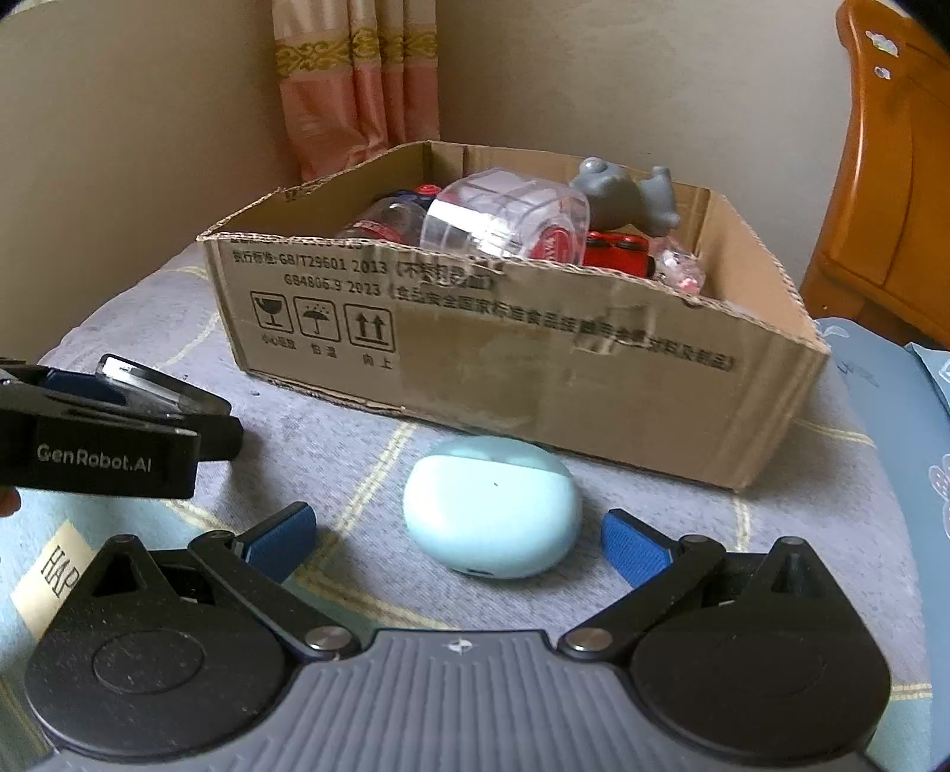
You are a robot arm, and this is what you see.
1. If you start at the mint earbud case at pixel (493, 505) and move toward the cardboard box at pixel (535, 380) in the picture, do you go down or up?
up
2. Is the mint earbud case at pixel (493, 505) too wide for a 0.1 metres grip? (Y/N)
N
